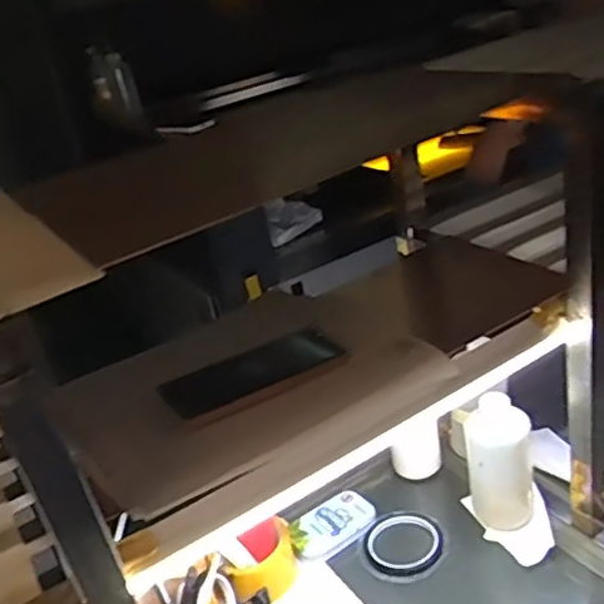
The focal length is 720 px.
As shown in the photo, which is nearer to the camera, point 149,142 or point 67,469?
point 67,469

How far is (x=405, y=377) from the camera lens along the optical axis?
2.100 feet

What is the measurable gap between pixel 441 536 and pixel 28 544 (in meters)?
0.522

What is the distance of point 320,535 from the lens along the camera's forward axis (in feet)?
2.941

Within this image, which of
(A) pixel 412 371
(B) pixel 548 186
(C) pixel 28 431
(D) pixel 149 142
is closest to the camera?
(C) pixel 28 431

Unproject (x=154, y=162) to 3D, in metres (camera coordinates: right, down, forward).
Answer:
(-0.500, -0.473, 2.511)

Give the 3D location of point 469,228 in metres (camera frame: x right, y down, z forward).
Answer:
(0.235, -0.102, 1.018)

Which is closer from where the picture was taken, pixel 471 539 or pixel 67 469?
pixel 67 469

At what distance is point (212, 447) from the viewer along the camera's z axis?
0.590 m

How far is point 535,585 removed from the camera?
79.6 centimetres

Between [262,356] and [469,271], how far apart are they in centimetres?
33.1

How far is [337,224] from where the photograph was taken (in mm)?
2241

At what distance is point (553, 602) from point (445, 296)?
380 mm

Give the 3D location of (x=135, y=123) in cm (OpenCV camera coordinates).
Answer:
(-54.1, -58.0, 241.6)

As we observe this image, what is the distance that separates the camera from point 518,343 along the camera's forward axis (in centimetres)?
75.0

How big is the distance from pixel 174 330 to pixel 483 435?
1527mm

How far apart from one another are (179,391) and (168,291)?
1.573 metres

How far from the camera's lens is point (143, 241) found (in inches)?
108.53

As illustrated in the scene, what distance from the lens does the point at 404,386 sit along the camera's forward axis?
2.089 ft

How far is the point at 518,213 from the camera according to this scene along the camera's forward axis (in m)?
0.964

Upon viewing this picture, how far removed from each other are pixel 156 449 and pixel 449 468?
54.7 cm

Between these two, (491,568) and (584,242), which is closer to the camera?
(584,242)

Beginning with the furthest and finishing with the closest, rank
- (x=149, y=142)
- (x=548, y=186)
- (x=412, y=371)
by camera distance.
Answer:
(x=149, y=142) > (x=548, y=186) > (x=412, y=371)
